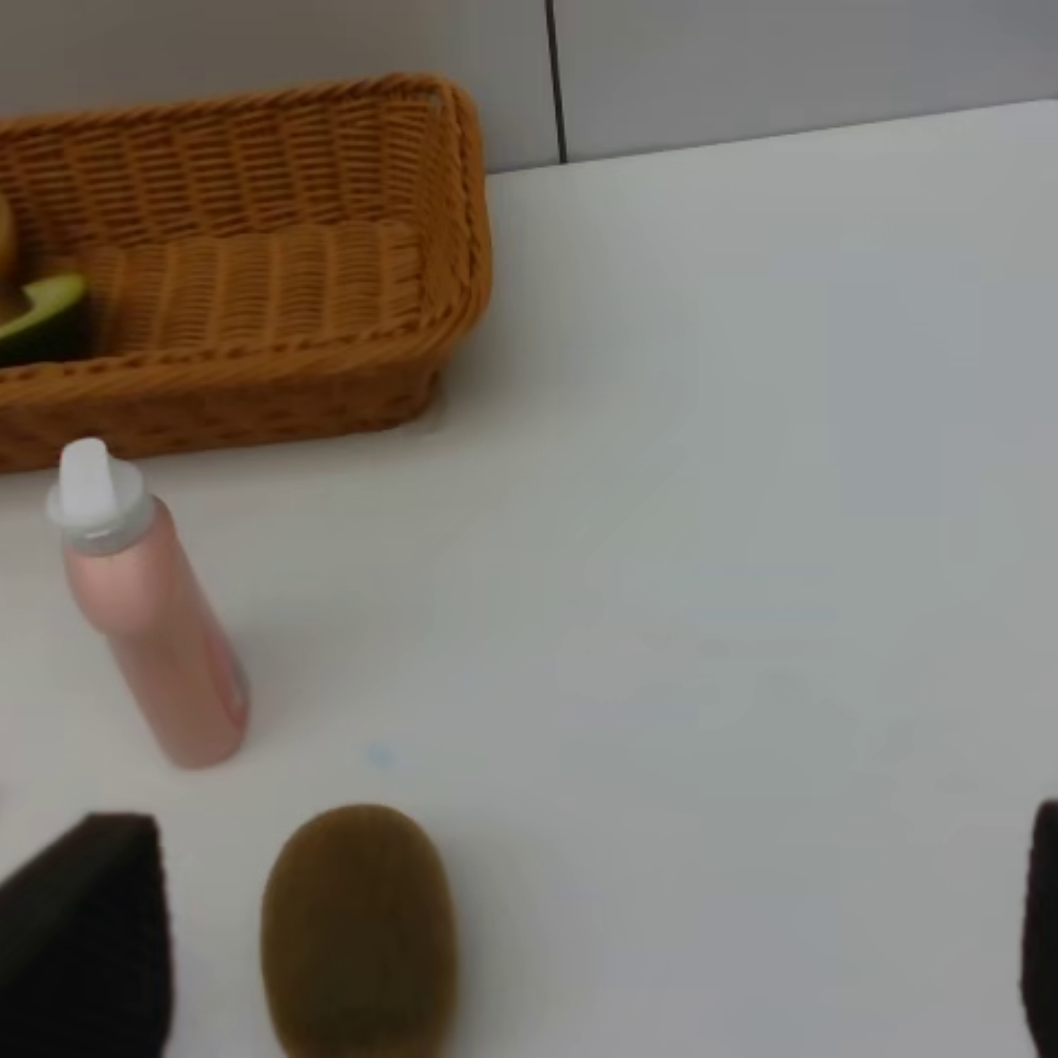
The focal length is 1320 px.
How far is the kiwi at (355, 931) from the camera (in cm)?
36.1
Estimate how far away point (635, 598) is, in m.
0.475
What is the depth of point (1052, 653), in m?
0.444
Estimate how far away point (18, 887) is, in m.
0.101
